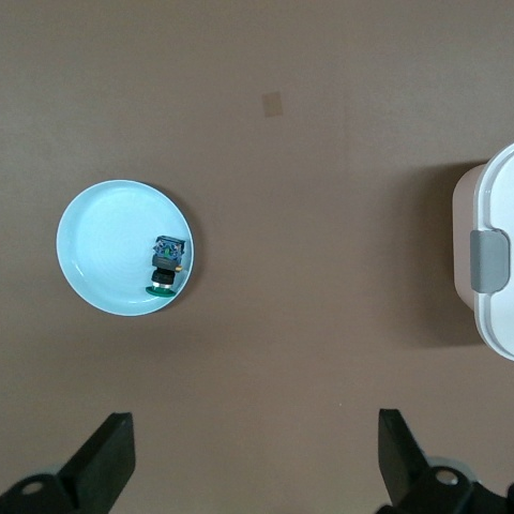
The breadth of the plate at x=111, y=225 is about 18.4cm.
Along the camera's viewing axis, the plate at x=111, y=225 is 56.9cm out.
